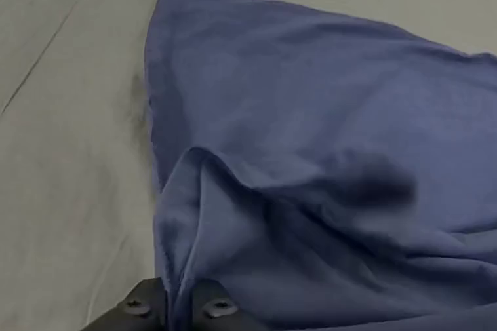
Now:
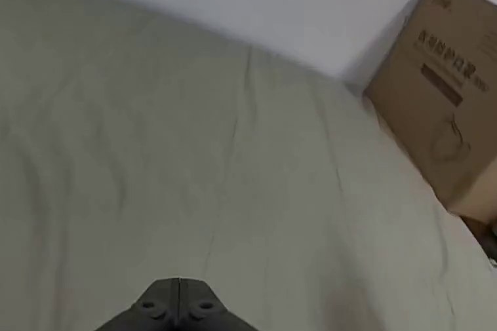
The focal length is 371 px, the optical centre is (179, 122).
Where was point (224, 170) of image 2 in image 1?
[377, 6]
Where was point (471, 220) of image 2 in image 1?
out of view
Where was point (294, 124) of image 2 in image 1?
out of view
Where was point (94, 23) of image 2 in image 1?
out of view
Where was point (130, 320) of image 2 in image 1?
on the gripper
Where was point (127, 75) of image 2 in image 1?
out of view
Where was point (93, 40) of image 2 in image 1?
out of view
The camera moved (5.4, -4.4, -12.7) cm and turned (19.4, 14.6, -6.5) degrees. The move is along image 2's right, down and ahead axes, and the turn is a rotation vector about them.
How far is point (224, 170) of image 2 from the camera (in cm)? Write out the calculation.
In image 1: (377, 6)
Lens distortion: too large to triangulate
Depth ≈ 54.1 cm
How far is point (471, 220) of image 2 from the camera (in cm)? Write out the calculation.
In image 1: out of view, so can't triangulate
Depth ≈ 76.9 cm
